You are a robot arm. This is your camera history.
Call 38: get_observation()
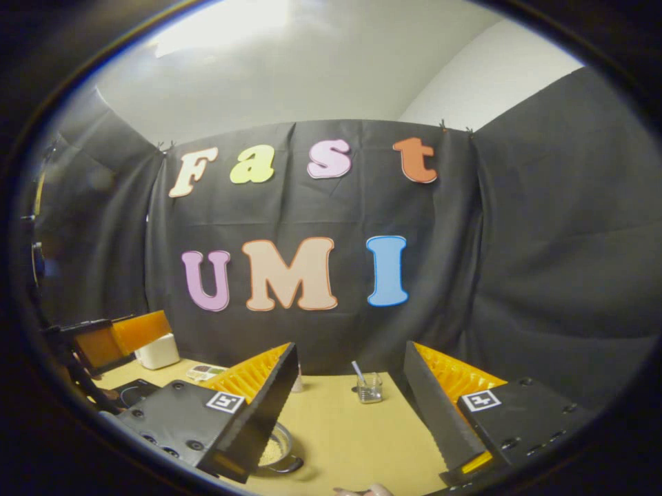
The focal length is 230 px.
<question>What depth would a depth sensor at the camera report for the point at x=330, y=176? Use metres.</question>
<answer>around 0.963 m</answer>
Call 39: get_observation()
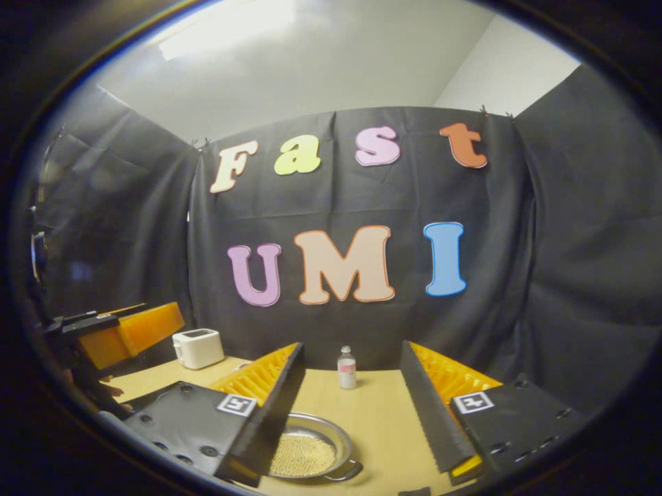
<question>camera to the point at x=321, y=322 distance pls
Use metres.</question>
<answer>around 0.857 m</answer>
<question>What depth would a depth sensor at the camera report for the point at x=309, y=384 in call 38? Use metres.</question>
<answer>around 0.724 m</answer>
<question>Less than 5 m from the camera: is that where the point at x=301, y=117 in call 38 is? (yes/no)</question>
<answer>yes</answer>
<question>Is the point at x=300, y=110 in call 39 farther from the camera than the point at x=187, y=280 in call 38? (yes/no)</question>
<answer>yes</answer>
